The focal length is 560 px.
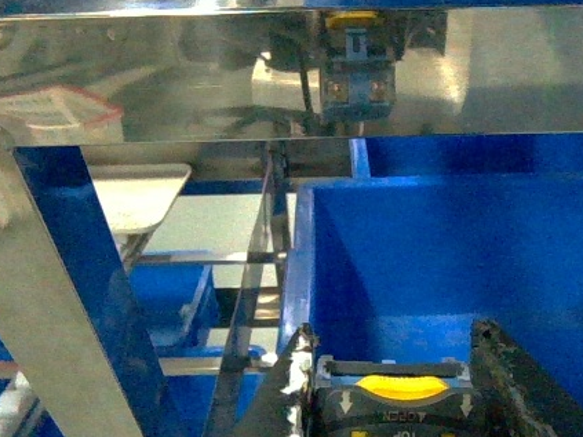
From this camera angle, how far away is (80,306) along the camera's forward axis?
20.7cm

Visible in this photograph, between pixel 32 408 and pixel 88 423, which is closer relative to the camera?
pixel 88 423

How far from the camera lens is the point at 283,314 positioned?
14.78 inches

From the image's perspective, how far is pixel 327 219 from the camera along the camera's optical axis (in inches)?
21.57

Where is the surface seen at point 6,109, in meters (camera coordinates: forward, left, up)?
(0.157, 0.076, 0.029)

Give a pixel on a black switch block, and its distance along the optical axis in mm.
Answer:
(397, 419), 82 mm

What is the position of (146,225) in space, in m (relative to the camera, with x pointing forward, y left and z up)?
(0.904, 0.228, -0.010)

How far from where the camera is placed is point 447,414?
0.267 feet

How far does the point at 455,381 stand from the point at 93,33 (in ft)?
0.387

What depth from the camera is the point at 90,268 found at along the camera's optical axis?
0.700 feet

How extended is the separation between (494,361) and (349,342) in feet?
1.689

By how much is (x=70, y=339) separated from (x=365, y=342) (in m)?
0.408

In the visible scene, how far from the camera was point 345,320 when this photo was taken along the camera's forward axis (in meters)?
0.605

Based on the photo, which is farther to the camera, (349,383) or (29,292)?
(29,292)

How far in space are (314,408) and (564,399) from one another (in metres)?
0.036

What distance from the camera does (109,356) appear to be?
0.229 m

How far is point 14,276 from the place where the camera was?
0.196 m
